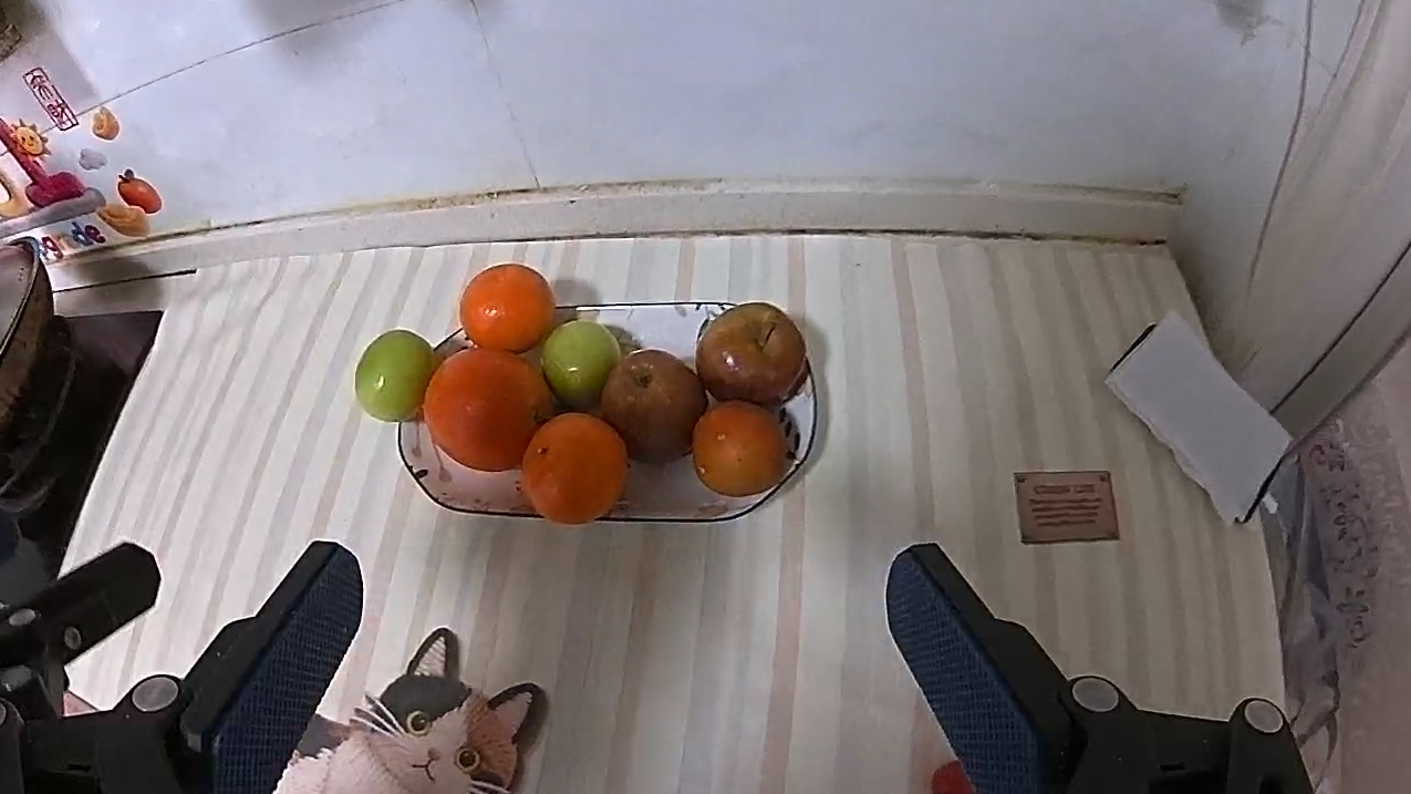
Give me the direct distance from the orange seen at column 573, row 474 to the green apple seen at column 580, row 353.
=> Approximately 0.086 metres.
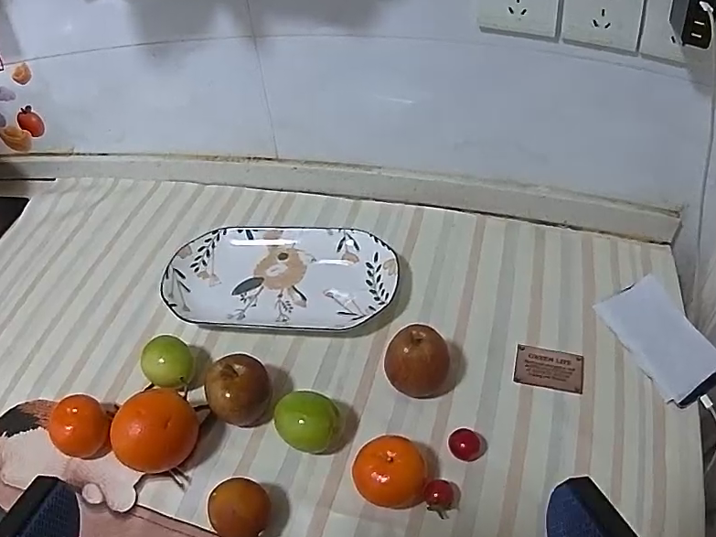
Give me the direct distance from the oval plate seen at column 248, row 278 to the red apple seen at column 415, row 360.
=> Approximately 0.250 metres.
